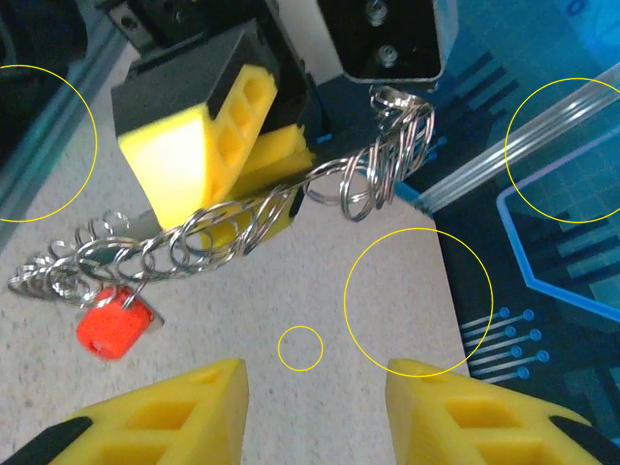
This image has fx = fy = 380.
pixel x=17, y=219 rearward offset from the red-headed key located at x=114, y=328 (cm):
20
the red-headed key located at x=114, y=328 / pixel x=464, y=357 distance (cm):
70
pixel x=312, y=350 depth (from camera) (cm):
48
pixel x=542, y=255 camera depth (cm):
69
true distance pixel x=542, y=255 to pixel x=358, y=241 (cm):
34
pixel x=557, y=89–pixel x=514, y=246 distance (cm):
31
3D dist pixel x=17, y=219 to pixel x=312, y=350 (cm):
34
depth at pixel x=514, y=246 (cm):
74
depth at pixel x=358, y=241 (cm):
66
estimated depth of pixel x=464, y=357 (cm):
70
